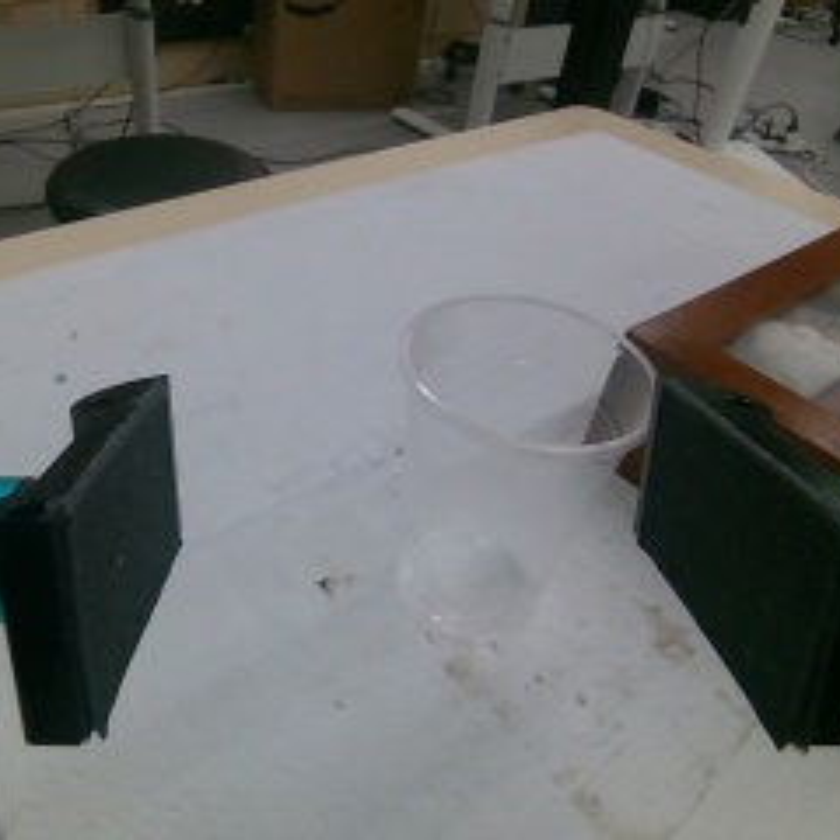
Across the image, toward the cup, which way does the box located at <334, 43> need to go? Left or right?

right

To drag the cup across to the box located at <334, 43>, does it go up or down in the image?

up

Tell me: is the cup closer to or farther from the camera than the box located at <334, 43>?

closer

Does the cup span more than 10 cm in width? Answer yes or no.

No.

